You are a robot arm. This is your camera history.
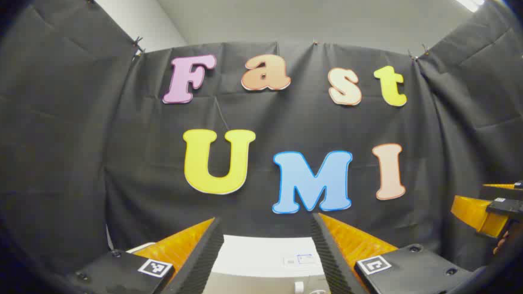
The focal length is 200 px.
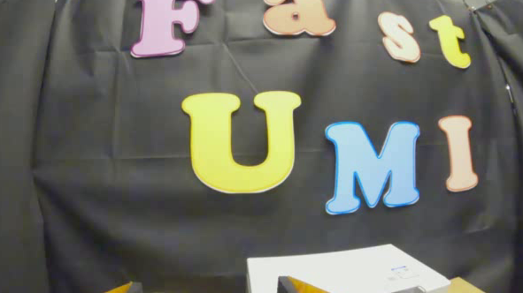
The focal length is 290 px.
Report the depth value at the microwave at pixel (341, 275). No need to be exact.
560 millimeters, roughly.

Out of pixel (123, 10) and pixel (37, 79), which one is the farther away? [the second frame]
I'd go with pixel (123, 10).

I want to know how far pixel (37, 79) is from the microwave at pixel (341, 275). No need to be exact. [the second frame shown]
My estimate is 1093 millimeters.

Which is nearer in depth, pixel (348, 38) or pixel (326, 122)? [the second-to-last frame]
Pixel (326, 122) is closest.

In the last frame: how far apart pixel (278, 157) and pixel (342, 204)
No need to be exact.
Around 272 millimeters, point to point.

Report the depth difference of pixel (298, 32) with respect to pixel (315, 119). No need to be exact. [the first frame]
by 1198 millimeters

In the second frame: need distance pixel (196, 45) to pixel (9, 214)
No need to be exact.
They're about 844 millimeters apart.

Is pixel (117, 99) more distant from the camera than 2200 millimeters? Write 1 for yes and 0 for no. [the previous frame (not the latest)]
0

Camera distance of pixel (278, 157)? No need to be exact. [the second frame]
Roughly 820 millimeters from the viewpoint.

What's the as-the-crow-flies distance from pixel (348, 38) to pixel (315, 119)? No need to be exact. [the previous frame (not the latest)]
2071 millimeters or so.

